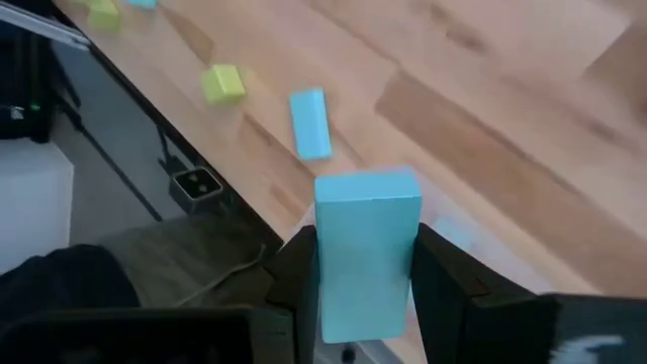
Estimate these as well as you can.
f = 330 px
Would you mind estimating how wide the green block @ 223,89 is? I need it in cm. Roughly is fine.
4 centimeters
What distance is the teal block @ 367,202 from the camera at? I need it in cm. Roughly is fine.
9 centimeters
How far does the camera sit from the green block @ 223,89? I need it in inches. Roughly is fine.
13 inches
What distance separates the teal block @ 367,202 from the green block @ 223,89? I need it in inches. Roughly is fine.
11 inches
